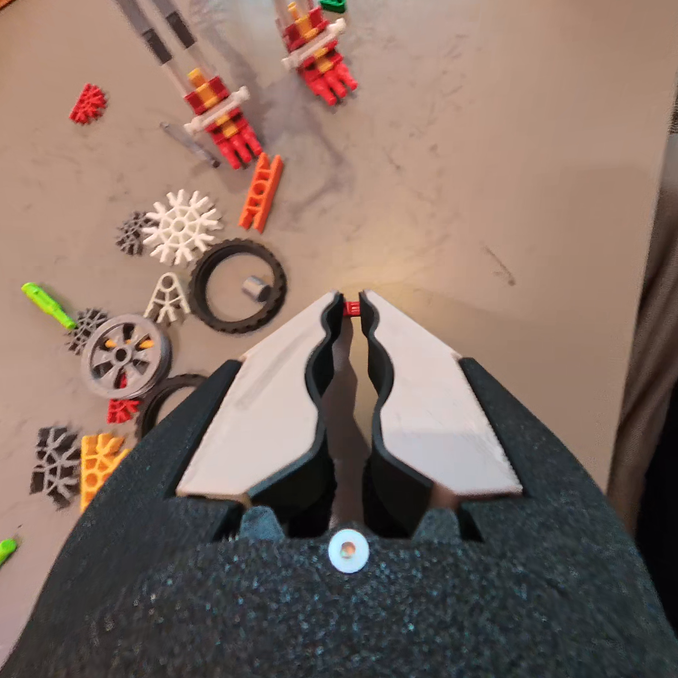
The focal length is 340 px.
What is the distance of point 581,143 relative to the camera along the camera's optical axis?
0.472 ft

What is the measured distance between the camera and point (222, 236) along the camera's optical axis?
16.9cm

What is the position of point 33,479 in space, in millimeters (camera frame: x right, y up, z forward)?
(-133, -61, 161)

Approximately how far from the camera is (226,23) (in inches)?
7.36

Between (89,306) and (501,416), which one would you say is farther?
(89,306)

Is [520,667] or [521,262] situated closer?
[520,667]

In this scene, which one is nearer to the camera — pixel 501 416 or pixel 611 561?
pixel 611 561

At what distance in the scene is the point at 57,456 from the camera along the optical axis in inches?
6.33

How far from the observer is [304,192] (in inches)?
6.50

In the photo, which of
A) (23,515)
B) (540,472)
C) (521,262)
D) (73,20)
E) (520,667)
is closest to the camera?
(520,667)

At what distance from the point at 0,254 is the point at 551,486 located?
0.860 feet

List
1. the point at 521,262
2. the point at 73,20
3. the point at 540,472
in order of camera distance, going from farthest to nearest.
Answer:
1. the point at 73,20
2. the point at 521,262
3. the point at 540,472

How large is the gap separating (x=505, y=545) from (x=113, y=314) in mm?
186

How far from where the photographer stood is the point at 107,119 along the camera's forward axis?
192 millimetres

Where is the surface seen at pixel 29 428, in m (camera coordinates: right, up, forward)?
(-0.145, -0.042, 0.172)

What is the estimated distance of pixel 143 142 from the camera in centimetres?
18.5

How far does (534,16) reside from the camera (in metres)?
0.16

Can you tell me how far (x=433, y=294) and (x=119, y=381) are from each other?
14.7 centimetres

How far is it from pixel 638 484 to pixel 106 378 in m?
0.29

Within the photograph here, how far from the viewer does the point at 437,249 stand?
0.15 m

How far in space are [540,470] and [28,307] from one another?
23.2 centimetres

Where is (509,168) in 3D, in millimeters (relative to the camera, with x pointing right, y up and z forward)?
(77, 77, 149)

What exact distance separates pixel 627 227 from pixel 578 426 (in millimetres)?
85
